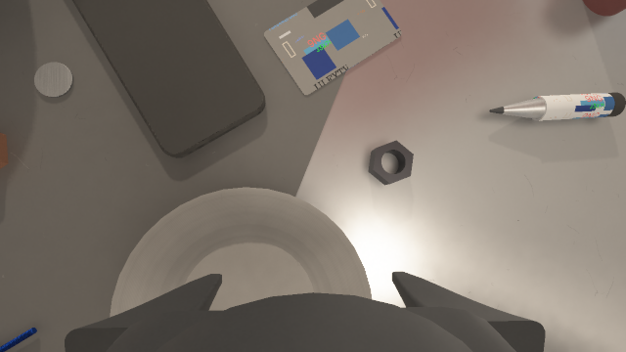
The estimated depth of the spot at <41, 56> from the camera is 221 millimeters.
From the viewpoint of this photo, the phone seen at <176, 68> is 220 millimeters away.
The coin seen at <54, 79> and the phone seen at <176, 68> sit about 80 millimeters from each other.
